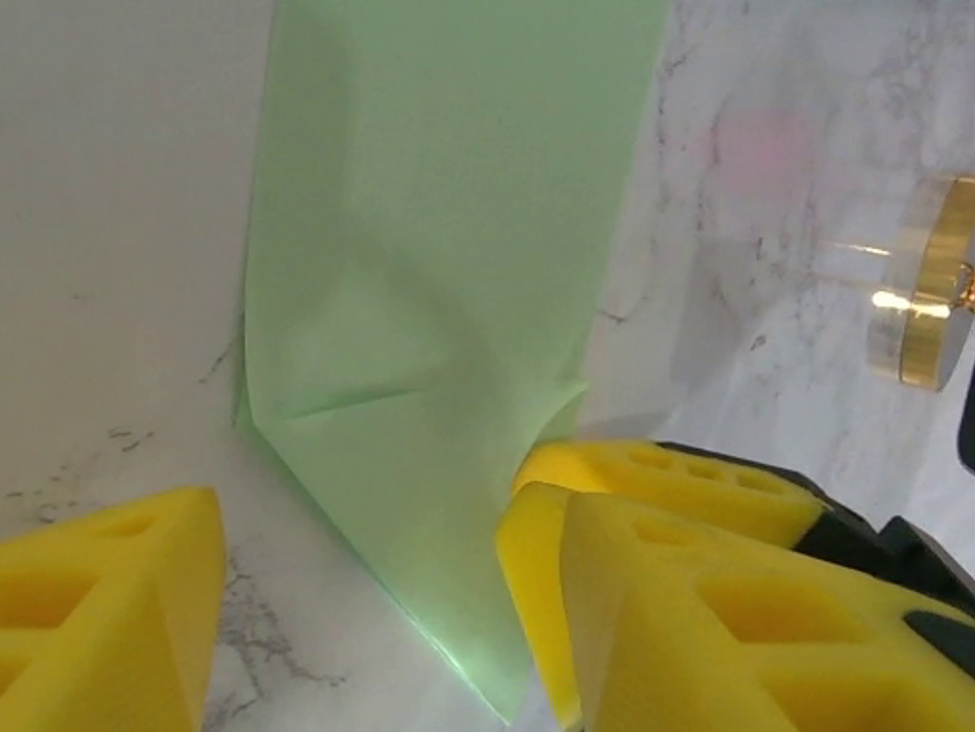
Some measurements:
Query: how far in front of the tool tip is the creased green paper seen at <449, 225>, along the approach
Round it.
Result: About 2 inches.
